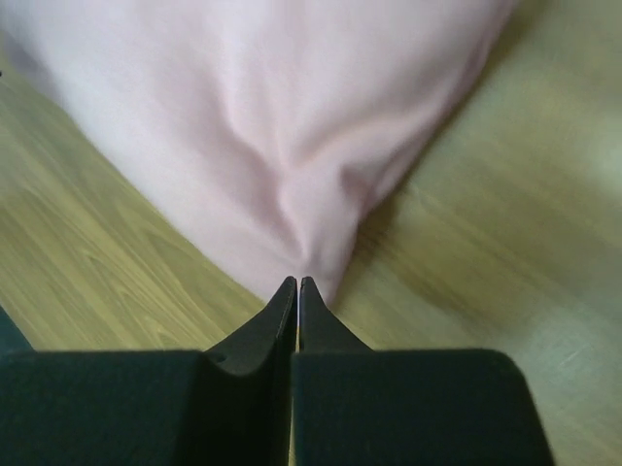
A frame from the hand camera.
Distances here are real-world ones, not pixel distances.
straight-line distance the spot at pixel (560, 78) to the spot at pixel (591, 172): 0.033 m
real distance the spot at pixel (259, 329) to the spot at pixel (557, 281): 0.113 m
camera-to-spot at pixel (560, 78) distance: 0.125 m
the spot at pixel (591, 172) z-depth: 0.127 m
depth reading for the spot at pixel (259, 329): 0.093 m
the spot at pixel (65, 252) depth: 0.322 m
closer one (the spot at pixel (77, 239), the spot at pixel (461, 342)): the spot at pixel (461, 342)
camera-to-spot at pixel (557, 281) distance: 0.140 m
